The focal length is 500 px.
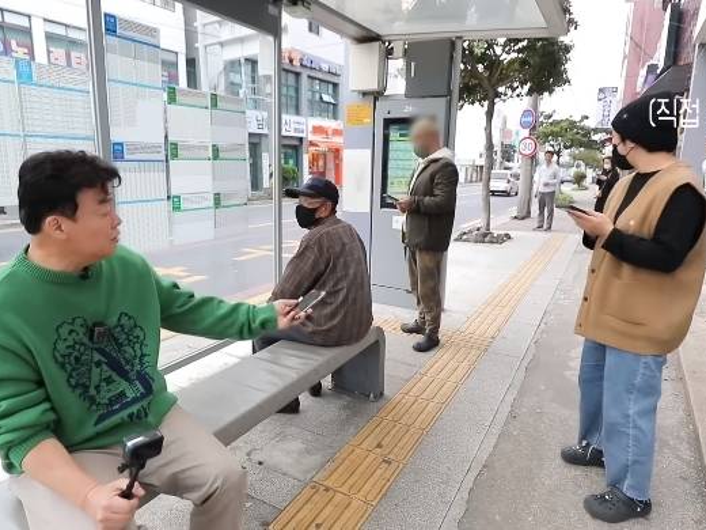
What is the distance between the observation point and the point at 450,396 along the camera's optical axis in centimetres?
332

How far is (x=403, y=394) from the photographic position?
10.9 feet

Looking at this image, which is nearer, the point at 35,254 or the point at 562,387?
the point at 35,254

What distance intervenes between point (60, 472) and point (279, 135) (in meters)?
2.94

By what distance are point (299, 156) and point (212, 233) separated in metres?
22.1

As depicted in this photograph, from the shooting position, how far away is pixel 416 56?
4521 mm

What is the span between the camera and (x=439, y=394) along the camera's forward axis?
3.34 m

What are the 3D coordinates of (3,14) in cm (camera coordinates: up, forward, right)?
(121, 235, -169)

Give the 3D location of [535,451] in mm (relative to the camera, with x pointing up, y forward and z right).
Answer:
(-1000, 2741, 974)

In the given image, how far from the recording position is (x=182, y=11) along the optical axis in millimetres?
3022

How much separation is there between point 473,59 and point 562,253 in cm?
355

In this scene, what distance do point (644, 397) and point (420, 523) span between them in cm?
107

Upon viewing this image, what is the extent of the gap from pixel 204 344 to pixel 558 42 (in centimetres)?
784

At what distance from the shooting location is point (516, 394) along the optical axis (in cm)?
342

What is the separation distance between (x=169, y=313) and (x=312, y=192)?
1.08 m

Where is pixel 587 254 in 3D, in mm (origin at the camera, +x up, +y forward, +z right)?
(168, 8467, 3842)

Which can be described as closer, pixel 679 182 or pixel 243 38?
pixel 679 182

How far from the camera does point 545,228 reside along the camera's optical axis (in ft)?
38.3

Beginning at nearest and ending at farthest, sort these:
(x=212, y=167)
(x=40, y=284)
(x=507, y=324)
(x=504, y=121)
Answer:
(x=40, y=284) < (x=212, y=167) < (x=507, y=324) < (x=504, y=121)

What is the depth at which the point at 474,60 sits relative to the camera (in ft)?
27.6

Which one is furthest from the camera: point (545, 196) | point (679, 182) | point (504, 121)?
point (504, 121)

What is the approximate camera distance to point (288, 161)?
2445cm

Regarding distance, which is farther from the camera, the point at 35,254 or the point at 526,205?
the point at 526,205
